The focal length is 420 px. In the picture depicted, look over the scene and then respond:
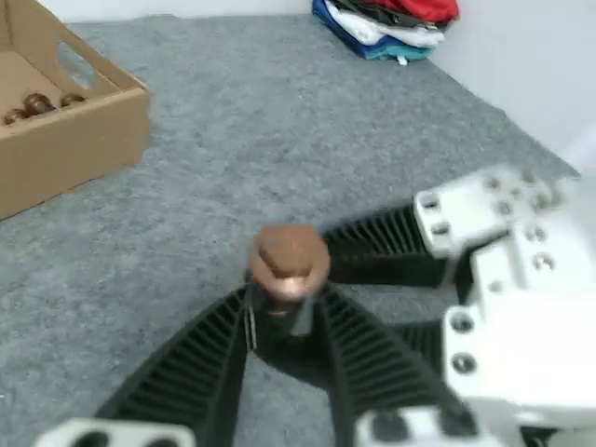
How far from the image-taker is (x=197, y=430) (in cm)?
7.6

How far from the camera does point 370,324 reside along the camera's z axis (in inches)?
3.81

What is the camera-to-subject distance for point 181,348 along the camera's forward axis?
0.314ft

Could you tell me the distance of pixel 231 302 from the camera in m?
0.12

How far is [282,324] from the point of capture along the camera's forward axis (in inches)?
4.54

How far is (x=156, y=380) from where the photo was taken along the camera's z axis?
86 mm

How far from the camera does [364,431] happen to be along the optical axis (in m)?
0.07

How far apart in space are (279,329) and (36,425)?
159 mm

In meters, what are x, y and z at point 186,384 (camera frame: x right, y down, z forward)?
(-0.021, 0.033, 0.086)

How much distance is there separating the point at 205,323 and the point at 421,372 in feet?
0.17

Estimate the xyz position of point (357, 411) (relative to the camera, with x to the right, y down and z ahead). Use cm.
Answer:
(1.2, 3.4, 7.6)

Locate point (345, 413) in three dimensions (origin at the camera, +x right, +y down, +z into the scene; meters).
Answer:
(0.010, 0.034, 0.076)

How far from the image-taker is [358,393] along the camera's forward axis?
80 millimetres

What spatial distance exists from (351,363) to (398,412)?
1.6 centimetres

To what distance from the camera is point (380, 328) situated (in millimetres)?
95
